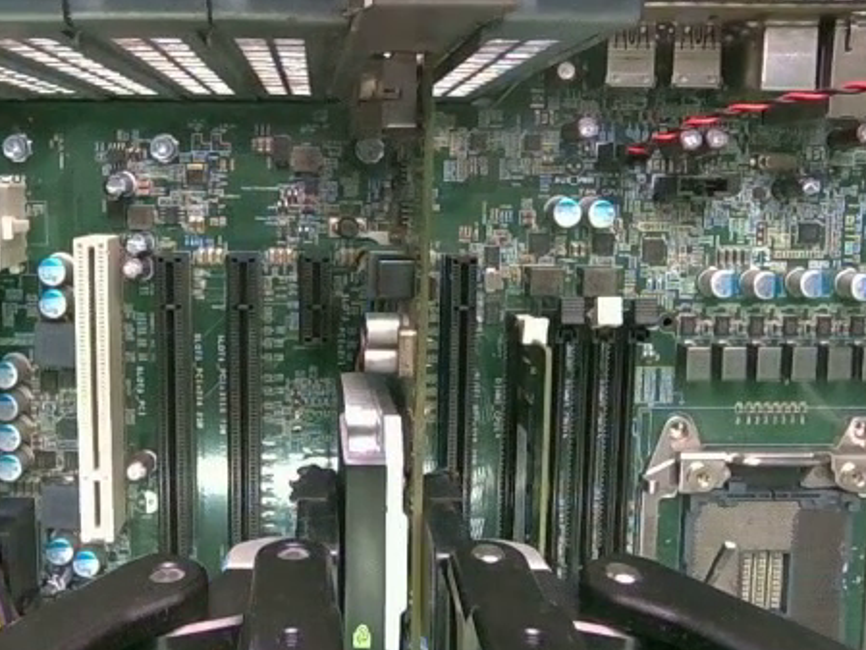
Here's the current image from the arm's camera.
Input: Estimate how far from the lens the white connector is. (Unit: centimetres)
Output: Approximately 21.1 cm.
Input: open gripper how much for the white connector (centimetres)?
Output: Approximately 1.3 cm.
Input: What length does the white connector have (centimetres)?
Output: Approximately 8.6 cm.
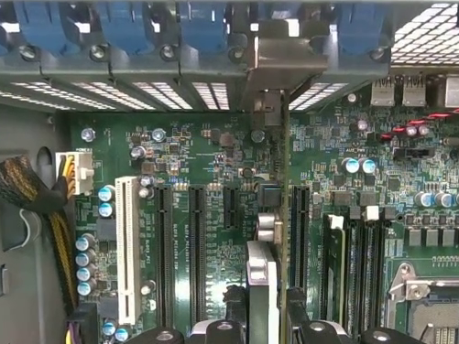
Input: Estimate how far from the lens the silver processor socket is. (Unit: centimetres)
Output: Approximately 22.4 cm.
